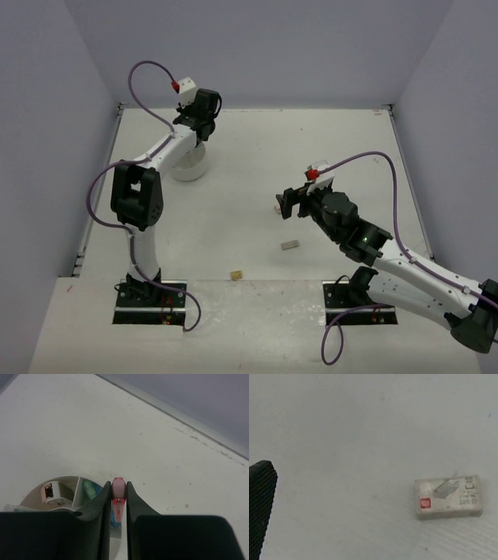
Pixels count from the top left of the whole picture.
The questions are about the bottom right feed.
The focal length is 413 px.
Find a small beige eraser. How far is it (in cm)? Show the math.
Pixel: (448, 497)
Edge pixels: (416, 499), (481, 494)
Span in the image = sqrt((481 - 416)^2 + (499 - 494)^2) = 65 px
Physical span: about 5.3 cm
Depth = focal length * physical span / span in the image = 413 * 5.3 / 65 = 33.7 cm
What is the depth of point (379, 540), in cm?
34.1
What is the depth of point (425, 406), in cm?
39.2
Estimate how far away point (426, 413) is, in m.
0.389
